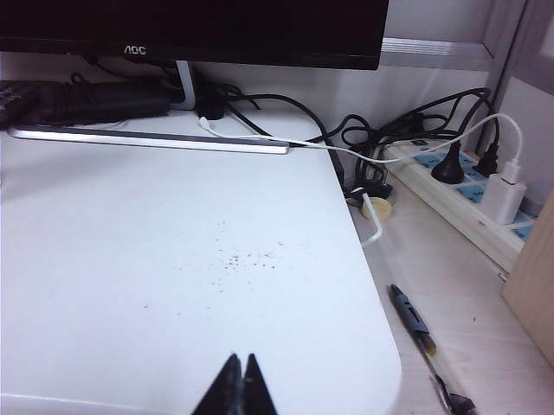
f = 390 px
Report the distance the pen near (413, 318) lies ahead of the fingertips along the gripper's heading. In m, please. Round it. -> Roughly 0.16 m
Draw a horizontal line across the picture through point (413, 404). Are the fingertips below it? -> No
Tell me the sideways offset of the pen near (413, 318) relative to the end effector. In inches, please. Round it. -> 4 in right
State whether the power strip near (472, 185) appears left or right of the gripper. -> Right
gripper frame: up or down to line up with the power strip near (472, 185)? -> Down
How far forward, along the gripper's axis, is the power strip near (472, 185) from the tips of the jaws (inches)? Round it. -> Roughly 13 in
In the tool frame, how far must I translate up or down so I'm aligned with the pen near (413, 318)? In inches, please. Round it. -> 6 in down
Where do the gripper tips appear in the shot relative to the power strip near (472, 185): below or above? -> Below
